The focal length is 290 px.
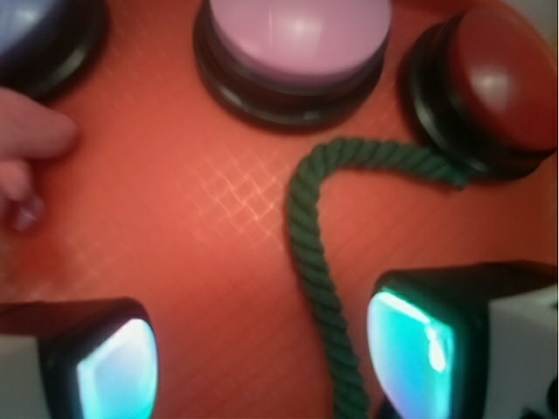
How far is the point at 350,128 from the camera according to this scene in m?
0.134

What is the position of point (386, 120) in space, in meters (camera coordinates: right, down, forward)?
(0.058, -0.045, 0.136)

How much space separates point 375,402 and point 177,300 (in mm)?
95

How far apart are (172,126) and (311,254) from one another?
0.270 ft

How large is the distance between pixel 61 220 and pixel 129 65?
7.6 centimetres

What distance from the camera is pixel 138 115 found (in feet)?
0.414

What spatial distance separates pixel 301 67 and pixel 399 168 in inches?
2.45

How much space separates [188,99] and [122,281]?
0.275 feet

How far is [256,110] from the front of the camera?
4.80 inches

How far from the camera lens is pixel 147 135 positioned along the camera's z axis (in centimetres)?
12.5

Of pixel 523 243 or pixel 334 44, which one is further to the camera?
pixel 523 243

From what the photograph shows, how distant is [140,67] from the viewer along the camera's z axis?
0.424 ft

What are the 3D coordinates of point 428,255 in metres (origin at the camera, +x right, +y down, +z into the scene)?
(0.075, 0.019, 0.130)

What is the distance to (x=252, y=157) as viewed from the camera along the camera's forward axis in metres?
0.128

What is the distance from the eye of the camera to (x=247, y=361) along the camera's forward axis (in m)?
0.117

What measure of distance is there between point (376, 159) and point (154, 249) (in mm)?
102

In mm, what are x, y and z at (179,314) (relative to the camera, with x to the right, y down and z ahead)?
(-35, 41, 117)

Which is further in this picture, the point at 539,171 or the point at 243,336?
the point at 539,171

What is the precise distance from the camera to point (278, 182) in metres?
0.127

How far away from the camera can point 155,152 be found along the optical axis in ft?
0.409
